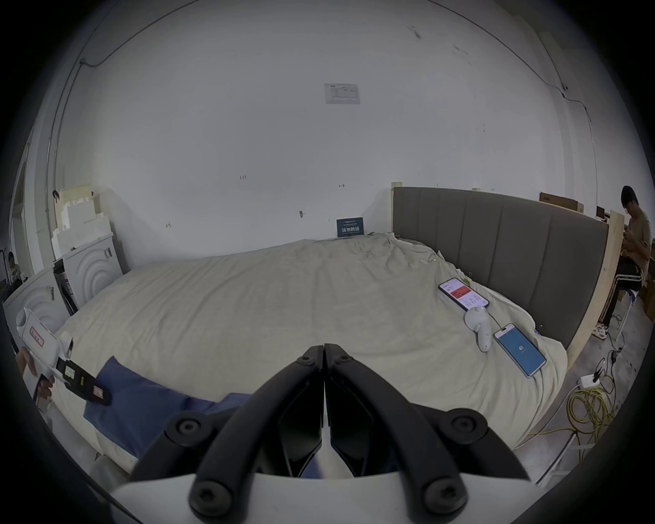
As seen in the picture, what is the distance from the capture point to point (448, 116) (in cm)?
102.8

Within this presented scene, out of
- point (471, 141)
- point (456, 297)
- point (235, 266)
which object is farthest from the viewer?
point (471, 141)

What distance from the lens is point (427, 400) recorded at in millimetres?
247

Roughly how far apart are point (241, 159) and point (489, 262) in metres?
1.326

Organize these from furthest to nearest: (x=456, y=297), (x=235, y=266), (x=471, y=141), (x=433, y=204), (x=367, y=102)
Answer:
(x=471, y=141), (x=367, y=102), (x=235, y=266), (x=433, y=204), (x=456, y=297)

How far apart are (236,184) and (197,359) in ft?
3.419

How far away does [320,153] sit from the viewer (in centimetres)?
107.2

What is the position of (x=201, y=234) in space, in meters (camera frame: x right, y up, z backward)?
(-0.859, 0.193, -1.136)

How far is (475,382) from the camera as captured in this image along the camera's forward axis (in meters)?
0.245

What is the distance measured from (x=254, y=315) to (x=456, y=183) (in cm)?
162.4

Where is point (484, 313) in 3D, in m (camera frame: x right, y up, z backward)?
(0.373, -0.122, -0.354)

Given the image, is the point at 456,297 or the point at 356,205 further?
the point at 356,205

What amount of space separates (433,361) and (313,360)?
353 millimetres

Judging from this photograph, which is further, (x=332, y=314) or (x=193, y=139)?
(x=193, y=139)

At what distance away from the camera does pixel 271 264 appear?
2.813 feet

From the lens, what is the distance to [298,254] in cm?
96.8

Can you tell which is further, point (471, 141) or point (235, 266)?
point (471, 141)

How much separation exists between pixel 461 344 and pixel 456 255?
38.0 cm

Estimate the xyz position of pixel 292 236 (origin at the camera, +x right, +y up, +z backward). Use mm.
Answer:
(-226, 167, -1232)

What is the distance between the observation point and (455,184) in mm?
1238

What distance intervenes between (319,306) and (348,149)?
1.002m

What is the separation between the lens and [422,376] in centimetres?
29.6

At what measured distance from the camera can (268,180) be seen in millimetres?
1089
